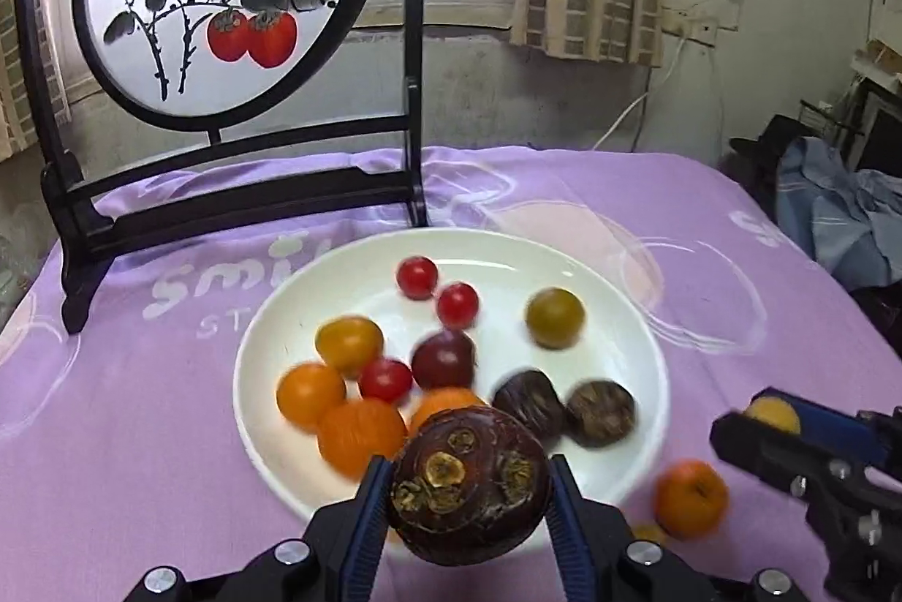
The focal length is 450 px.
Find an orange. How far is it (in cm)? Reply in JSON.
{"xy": [312, 388], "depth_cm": 22.3}
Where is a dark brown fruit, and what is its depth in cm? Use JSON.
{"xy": [471, 484], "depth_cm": 10.3}
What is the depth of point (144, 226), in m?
0.33
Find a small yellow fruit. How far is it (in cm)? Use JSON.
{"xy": [775, 412], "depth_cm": 12.7}
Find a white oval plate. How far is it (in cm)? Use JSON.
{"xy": [353, 279], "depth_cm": 32.0}
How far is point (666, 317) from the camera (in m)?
0.32
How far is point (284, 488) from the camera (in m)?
0.19
